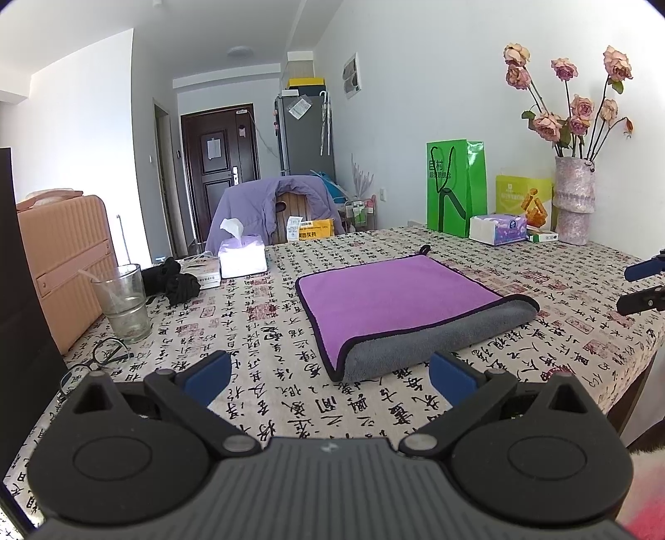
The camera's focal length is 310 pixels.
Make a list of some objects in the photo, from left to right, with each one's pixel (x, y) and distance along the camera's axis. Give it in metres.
1. black eyeglasses: [109, 350], 0.375 m
2. clear glass cup: [119, 291], 0.379 m
3. white tissue pack: [240, 255], 0.643 m
4. yellow box: [293, 82], 3.040 m
5. gray refrigerator: [299, 140], 3.154 m
6. yellow box: [316, 229], 1.095 m
7. purple towel: [350, 310], 0.455 m
8. green paper bag: [456, 189], 0.796 m
9. purple tissue pack: [496, 229], 0.687 m
10. pink dried flower: [515, 55], 0.550 m
11. pink dried flower: [518, 78], 0.574 m
12. yellow gift bag: [532, 198], 0.803 m
13. pink dried flower: [548, 126], 0.522 m

